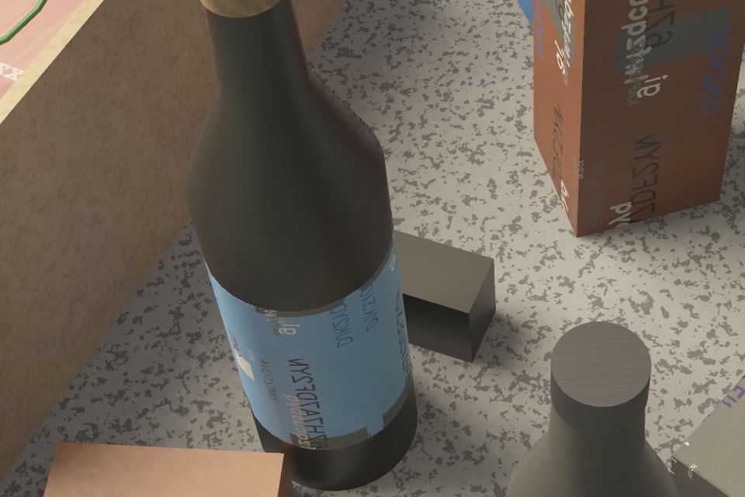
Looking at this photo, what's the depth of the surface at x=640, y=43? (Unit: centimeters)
65.8 centimeters
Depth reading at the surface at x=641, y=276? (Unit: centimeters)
74.8 centimeters
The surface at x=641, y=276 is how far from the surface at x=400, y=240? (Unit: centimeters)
12.5 centimeters
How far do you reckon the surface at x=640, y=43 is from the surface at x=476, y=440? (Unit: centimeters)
19.6 centimeters
